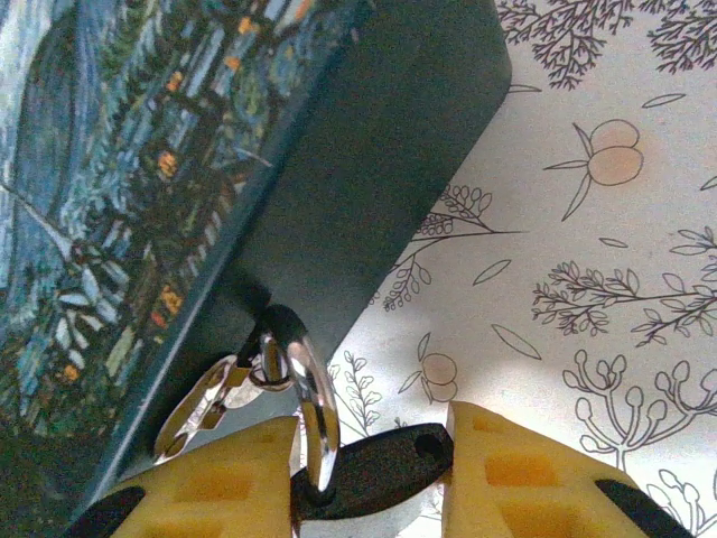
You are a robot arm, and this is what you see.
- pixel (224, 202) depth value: 6.2 centimetres
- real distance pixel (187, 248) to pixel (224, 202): 0.9 centimetres
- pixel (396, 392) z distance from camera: 12.4 centimetres
